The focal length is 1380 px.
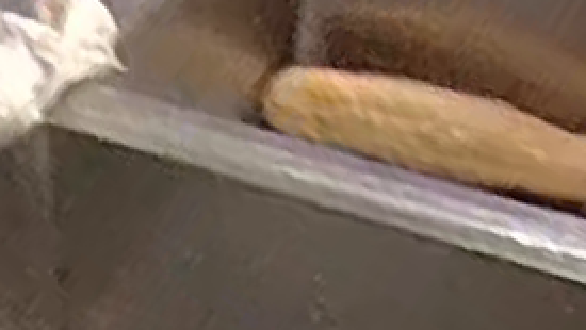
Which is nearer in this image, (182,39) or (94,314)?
(94,314)

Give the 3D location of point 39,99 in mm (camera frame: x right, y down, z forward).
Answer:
(-157, -41, 847)

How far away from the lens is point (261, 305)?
862 mm

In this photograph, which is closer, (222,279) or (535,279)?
(535,279)

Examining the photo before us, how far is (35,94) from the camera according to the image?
845mm

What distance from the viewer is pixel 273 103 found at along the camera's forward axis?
48.65 inches

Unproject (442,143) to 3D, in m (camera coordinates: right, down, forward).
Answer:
(0.132, -0.019, 1.235)

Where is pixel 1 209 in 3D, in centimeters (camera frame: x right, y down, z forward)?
(-18.6, 2.9, 87.0)

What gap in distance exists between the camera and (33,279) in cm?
89.3

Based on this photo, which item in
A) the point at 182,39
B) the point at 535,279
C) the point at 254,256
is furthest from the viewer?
the point at 182,39

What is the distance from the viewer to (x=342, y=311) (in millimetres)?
837

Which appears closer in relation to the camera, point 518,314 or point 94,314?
point 518,314

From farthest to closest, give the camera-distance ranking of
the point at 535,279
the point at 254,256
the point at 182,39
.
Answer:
1. the point at 182,39
2. the point at 254,256
3. the point at 535,279

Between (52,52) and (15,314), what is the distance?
18.2cm

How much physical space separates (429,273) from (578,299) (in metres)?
0.085

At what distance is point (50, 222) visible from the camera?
86.9 centimetres

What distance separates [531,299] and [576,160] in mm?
429

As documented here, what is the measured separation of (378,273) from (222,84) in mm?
429

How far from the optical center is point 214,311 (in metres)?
0.877

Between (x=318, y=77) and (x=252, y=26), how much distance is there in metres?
0.098

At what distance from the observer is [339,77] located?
4.144 feet

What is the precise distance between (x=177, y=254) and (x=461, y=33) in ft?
2.215

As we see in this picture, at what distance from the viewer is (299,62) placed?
1.226 meters
